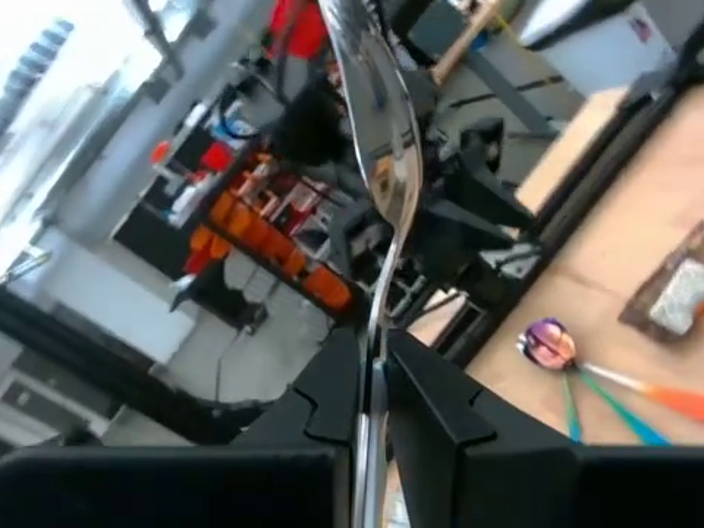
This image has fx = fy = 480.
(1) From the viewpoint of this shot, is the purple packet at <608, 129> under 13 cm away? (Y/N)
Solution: I can't see the purple packet here.
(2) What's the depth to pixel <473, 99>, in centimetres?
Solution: 368 cm, roughly.
